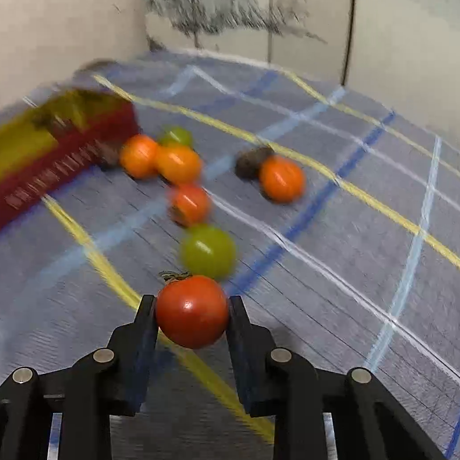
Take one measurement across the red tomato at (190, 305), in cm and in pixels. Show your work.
True size ≈ 2.9 cm
Opposite edges: (183, 279), (202, 347)
Apparent size = √((202 - 183)² + (347 - 279)²) = 71 px
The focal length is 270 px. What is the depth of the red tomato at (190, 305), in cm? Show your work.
Depth = focal length · true size / apparent size = 270 · 2.9 / 71 = 11.0 cm
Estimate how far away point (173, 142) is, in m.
0.257
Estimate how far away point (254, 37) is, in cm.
100.6
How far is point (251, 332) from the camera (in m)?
0.091
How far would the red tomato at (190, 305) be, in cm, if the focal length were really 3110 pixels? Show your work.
Depth = focal length · true size / apparent size = 3110 · 2.9 / 71 = 127.0 cm
